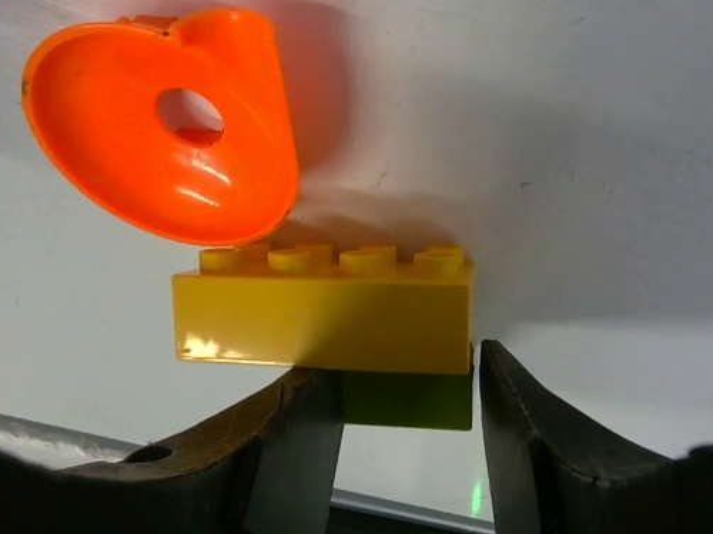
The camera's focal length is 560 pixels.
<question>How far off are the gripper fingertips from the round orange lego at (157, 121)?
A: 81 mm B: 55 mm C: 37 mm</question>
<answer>A</answer>
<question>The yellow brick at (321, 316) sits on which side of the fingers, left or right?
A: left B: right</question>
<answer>A</answer>
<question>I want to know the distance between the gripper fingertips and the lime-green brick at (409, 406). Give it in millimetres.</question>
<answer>17 mm</answer>
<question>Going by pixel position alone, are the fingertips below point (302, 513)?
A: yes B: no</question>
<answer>B</answer>
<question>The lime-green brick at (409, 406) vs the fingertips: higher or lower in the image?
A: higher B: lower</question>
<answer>B</answer>
